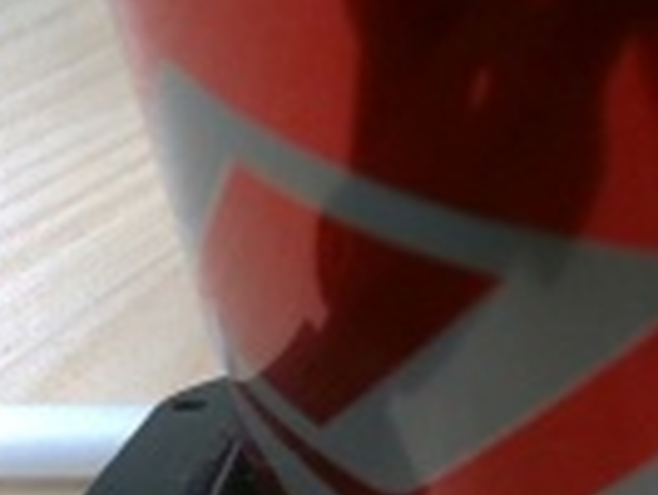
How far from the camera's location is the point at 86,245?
0.705ft

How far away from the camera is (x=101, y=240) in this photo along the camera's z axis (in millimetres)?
215

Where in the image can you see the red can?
[640,279]

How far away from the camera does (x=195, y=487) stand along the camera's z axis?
0.269 feet

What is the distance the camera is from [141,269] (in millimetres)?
209
